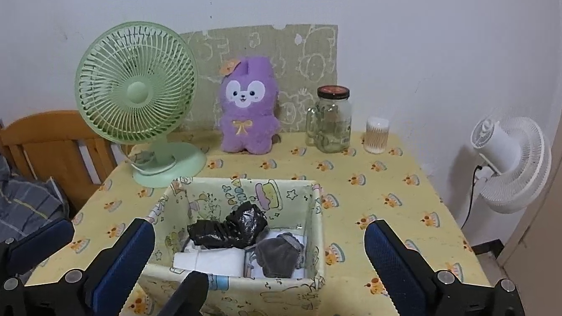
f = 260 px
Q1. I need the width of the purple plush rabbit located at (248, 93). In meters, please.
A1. 0.120 m wide.

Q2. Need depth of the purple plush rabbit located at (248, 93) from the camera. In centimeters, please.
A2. Looks like 55.7 cm.

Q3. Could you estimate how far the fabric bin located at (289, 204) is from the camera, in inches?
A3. About 13.0 in.

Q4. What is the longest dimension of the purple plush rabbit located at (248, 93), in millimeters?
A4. Maybe 225 mm.

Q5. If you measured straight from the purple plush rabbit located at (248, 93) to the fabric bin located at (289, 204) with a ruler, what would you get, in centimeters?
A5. It's about 30.6 cm.

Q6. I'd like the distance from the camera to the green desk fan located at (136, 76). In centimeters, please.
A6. 35.4 cm from the camera.

